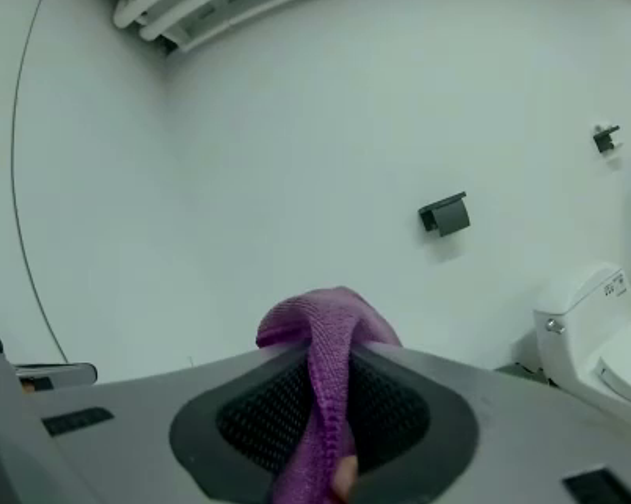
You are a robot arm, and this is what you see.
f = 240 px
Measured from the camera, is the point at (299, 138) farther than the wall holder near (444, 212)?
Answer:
yes
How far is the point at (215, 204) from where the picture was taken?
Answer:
about 112.8 cm
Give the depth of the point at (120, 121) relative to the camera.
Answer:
about 81.0 cm
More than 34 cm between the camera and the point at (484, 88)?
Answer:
yes
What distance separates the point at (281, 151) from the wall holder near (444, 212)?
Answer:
about 76.7 cm
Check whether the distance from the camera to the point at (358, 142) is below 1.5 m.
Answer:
yes
